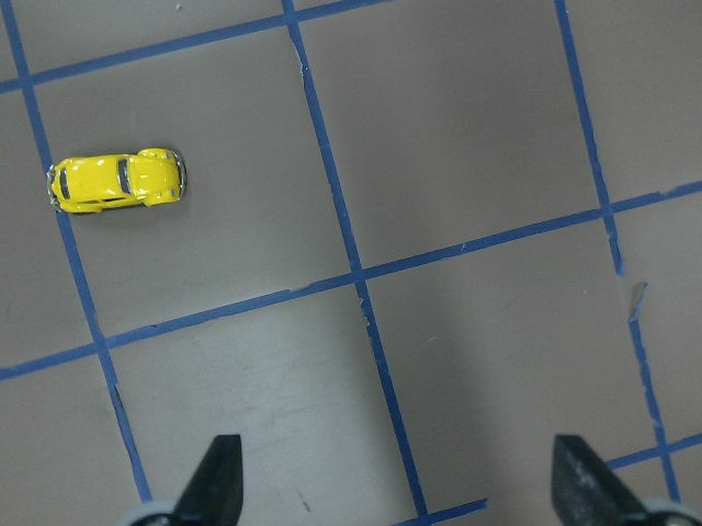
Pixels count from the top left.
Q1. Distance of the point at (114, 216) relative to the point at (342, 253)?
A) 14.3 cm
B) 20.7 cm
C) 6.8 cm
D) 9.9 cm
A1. B)

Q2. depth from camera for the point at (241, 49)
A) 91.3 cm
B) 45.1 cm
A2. B)

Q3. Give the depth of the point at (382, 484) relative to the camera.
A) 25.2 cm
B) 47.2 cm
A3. B)

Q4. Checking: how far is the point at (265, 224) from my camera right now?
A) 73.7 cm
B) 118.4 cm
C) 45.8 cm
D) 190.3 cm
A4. C)

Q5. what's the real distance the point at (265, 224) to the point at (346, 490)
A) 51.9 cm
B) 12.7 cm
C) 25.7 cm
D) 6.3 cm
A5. C)

